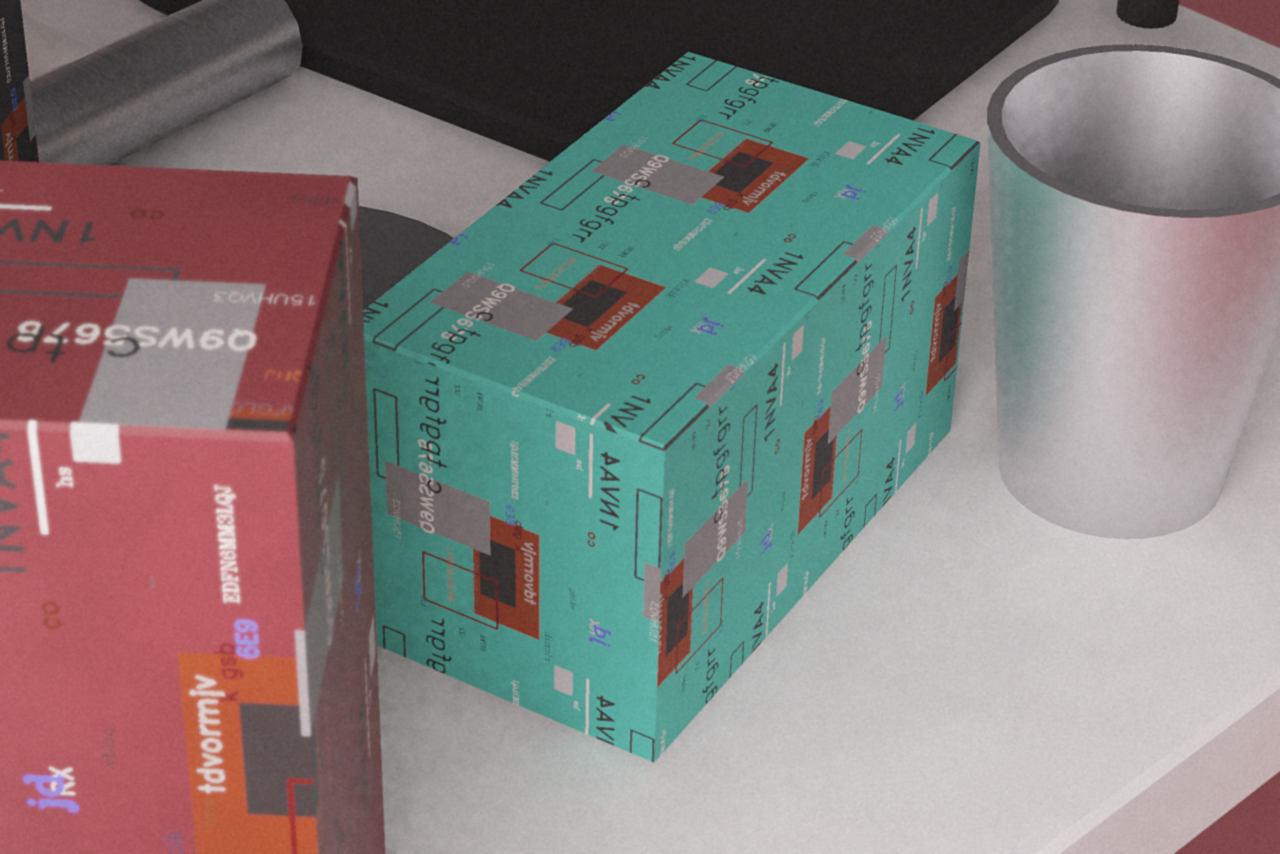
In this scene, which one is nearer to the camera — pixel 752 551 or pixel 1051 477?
pixel 752 551

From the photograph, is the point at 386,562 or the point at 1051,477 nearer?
the point at 386,562

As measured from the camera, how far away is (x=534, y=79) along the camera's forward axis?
2.406 feet

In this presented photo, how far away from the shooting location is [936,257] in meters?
0.59

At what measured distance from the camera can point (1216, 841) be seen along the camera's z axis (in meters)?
1.39

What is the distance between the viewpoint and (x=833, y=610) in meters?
0.58

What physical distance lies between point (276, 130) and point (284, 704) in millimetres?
380

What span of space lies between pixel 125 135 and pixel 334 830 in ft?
1.11

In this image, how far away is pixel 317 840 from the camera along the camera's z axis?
38.3 cm

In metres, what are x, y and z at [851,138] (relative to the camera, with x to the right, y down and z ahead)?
(0.043, -0.059, 0.585)

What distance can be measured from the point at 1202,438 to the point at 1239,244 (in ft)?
0.17

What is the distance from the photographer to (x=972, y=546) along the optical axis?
59.7 centimetres

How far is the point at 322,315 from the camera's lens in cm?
36.6

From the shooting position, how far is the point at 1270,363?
654mm

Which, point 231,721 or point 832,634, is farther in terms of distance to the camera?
point 832,634

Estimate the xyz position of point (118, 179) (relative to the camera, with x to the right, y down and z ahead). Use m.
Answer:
(-0.071, -0.034, 0.391)

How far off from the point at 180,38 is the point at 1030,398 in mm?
248
